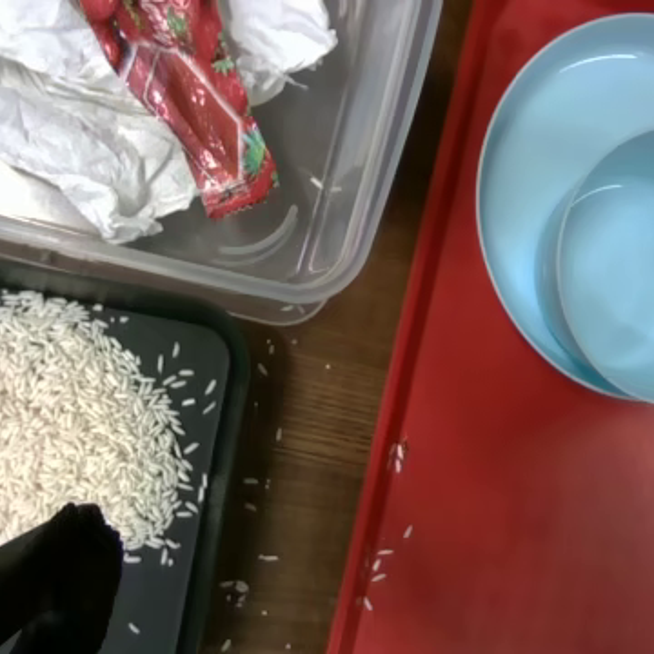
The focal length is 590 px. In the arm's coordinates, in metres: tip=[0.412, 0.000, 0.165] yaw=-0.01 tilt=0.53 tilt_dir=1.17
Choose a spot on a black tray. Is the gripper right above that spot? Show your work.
Black tray: pixel (211, 544)
Where the gripper would land: (312, 413)
Offset right in the image ≈ -0.042 m
Offset up in the image ≈ -0.055 m
Image right, in the arm's axes = (cos(yaw), sin(yaw)) = (cos(-0.01), sin(-0.01)) = (1.000, -0.010)
Image up, in the arm's axes = (-sin(yaw), cos(yaw)) = (0.010, 1.000)
Move = offset right × image right + offset up × image up = -0.042 × (1.000, -0.010) + (-0.055) × (0.010, 1.000) = (-0.043, -0.055) m
Target = tip + move = (0.412, 0.000) + (-0.043, -0.055) = (0.369, -0.055) m
Length of the move = √((-0.043)² + (-0.055)²) = 0.070 m
Lined up (within 0.02 m)? 0.070 ≥ 0.02, so no
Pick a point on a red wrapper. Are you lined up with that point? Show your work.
Red wrapper: pixel (182, 100)
Where the gripper would land: (312, 413)
Offset right in the image ≈ -0.053 m
Offset up in the image ≈ 0.124 m
Image right, in the arm's axes = (cos(yaw), sin(yaw)) = (cos(-0.01), sin(-0.01)) = (1.000, -0.010)
Image up, in the arm's axes = (-sin(yaw), cos(yaw)) = (0.010, 1.000)
Move = offset right × image right + offset up × image up = -0.053 × (1.000, -0.010) + 0.124 × (0.010, 1.000) = (-0.052, 0.125) m
Target = tip + move = (0.412, 0.000) + (-0.052, 0.125) = (0.360, 0.125) m
Length of the move = √((-0.052)² + 0.125²) = 0.135 m
Lined up (within 0.02 m)? 0.135 ≥ 0.02, so no
